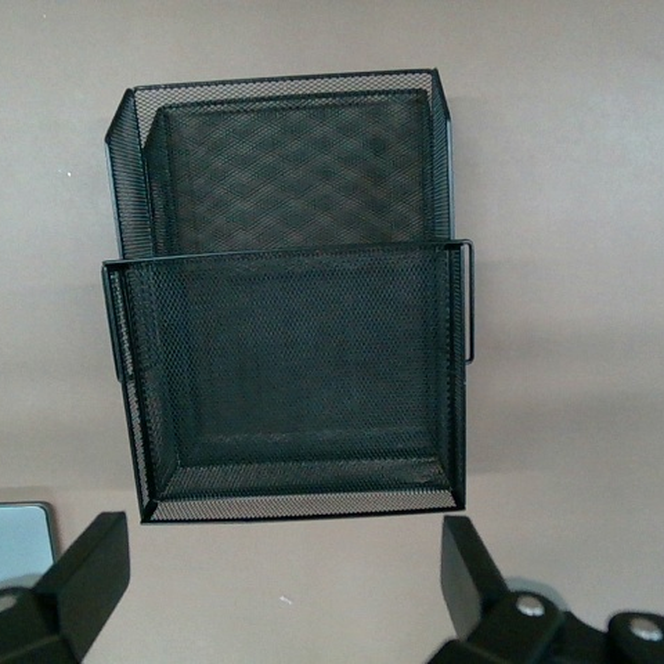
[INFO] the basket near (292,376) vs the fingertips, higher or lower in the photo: higher
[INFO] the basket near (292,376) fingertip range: 36.7 centimetres
